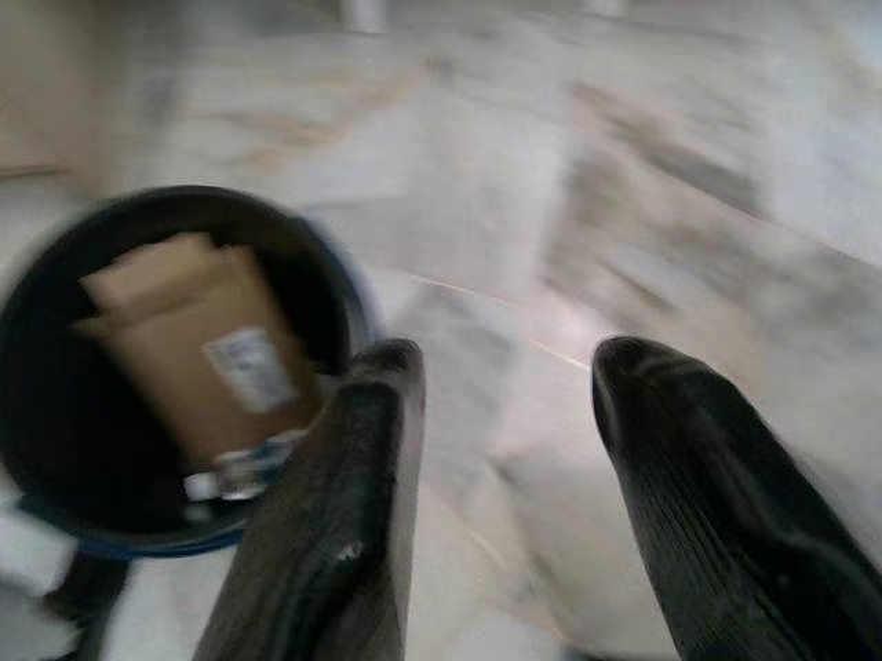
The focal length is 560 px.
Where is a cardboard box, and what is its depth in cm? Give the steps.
Position in the image: (190, 324)
Edges: (134, 382), (277, 309)
Span in pixels = √((277 − 134)² + (382 − 309)²) = 161 px
Physical span ≈ 15.5 cm
Depth = focal length × physical span ÷ span in pixels = 560 × 15.5 ÷ 161 = 53.9 cm
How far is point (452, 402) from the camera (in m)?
0.721
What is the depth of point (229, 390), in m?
0.586
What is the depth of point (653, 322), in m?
0.788
